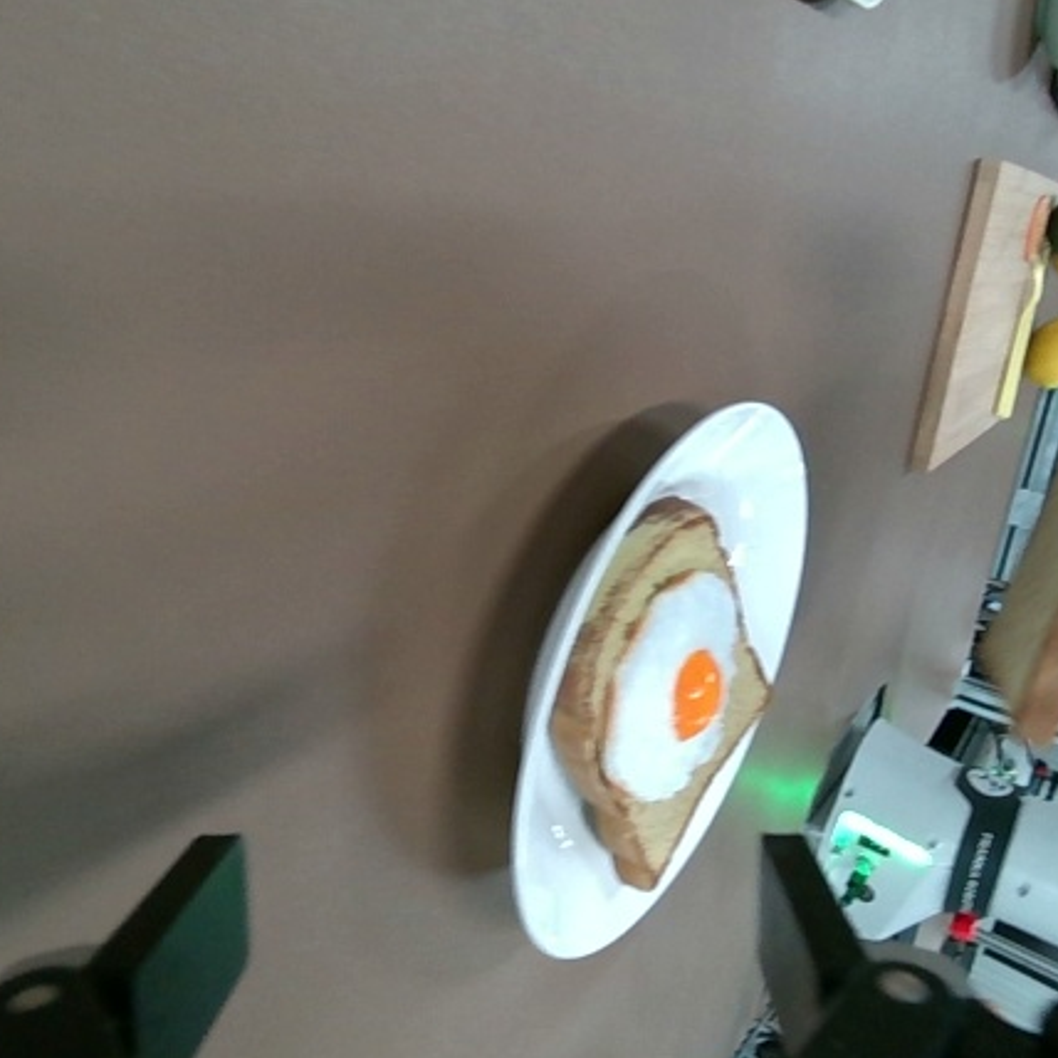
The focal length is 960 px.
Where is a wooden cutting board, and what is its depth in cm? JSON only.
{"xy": [987, 290], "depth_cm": 76.7}
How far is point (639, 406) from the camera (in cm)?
35.0
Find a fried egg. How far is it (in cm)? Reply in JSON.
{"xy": [673, 676], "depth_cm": 35.7}
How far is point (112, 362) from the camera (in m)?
0.17
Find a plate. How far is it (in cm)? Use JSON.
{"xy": [735, 465], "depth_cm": 38.4}
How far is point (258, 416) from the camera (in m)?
0.20
